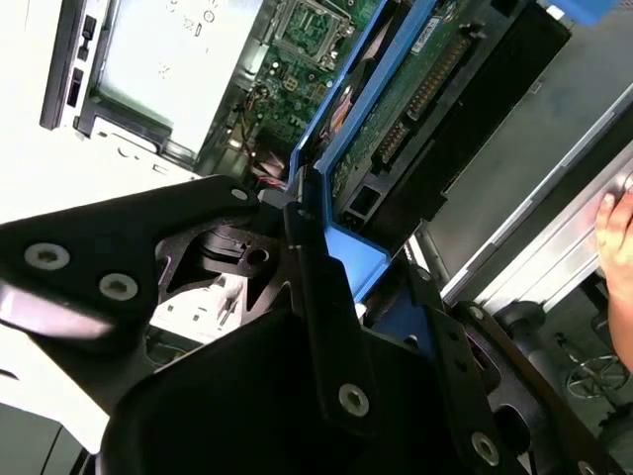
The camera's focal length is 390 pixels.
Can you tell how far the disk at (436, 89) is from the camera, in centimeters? 11.0
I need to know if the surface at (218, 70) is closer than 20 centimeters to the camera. No.
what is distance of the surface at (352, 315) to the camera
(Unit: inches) 3.3
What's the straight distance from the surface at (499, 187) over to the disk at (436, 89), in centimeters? 27.0
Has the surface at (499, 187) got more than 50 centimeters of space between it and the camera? No.
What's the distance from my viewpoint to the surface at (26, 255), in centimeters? 6.4
